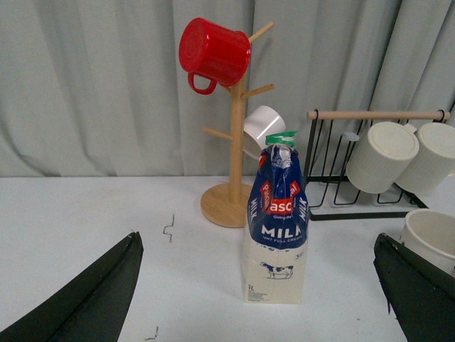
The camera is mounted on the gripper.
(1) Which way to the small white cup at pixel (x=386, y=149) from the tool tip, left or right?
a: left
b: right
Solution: b
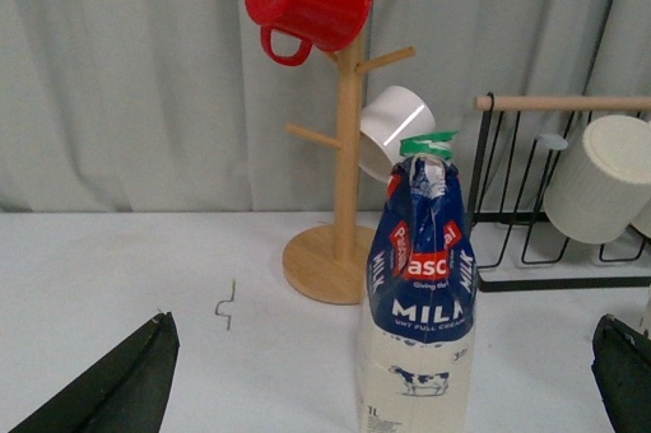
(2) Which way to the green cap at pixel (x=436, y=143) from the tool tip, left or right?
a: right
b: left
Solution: a
